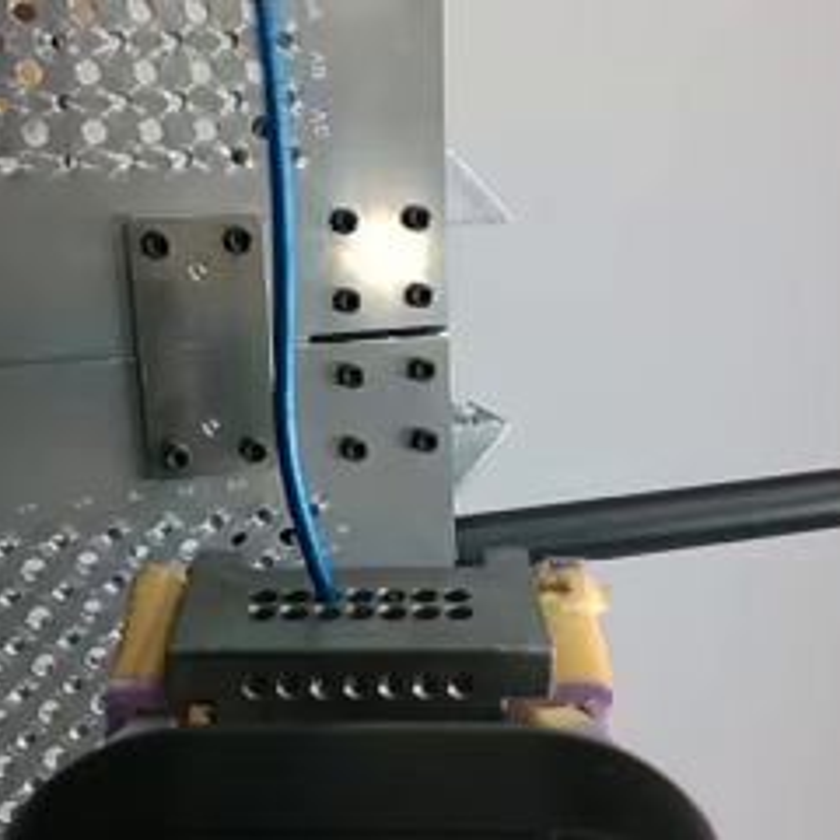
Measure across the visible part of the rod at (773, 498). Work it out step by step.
True span ≈ 3.0 cm
Endpoints: (771, 476), (778, 535)
Span in pixels = √((778 − 771)² + (535 − 476)²) = 59 px
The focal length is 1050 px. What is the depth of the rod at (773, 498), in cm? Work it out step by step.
Depth = focal length × true span ÷ span in pixels = 1050 × 3.0 ÷ 59 = 53.4 cm
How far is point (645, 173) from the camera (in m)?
0.452
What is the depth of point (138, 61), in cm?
37.8
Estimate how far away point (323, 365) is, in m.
0.421
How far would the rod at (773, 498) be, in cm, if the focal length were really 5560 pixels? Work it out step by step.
Depth = focal length × true span ÷ span in pixels = 5560 × 3.0 ÷ 59 = 282.7 cm
